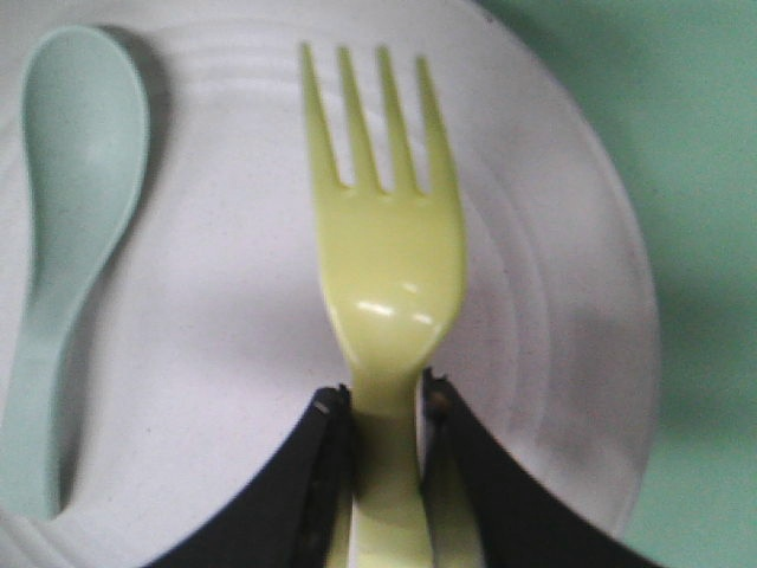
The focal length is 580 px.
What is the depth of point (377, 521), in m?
0.110
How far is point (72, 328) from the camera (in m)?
0.175
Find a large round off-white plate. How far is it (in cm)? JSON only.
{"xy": [204, 348], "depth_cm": 18.1}
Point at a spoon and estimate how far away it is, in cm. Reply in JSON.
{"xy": [85, 118], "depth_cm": 15.9}
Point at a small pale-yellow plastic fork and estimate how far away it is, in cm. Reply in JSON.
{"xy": [390, 245], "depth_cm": 11.0}
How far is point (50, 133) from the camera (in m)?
0.162
